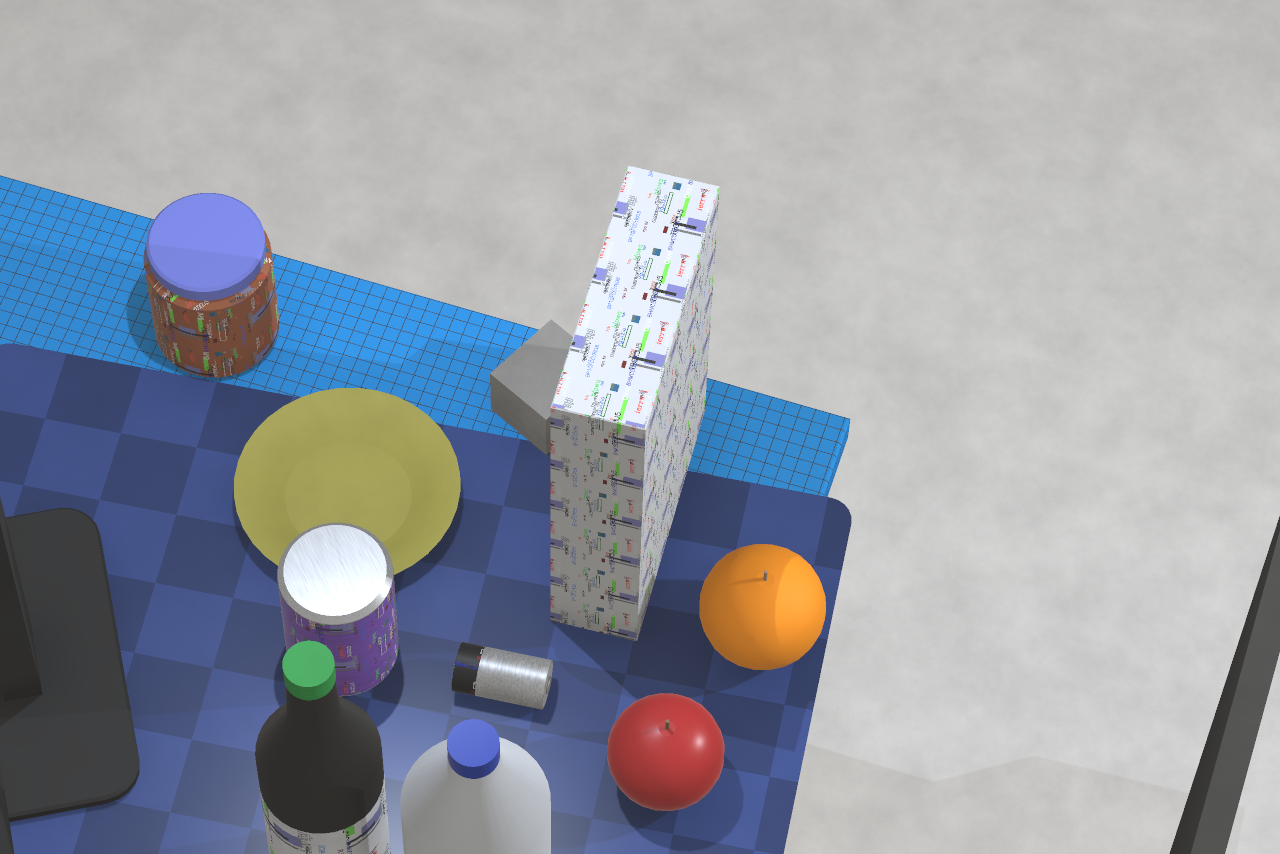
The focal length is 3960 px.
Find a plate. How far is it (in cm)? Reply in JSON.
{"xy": [348, 473], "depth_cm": 268.5}
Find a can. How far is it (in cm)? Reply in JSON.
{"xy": [341, 601], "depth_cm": 251.5}
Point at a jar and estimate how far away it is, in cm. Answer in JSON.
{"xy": [211, 285], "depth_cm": 263.1}
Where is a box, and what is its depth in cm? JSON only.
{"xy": [631, 402], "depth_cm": 239.8}
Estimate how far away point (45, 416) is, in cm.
270.7
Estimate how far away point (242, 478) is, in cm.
266.4
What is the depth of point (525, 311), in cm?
369.7
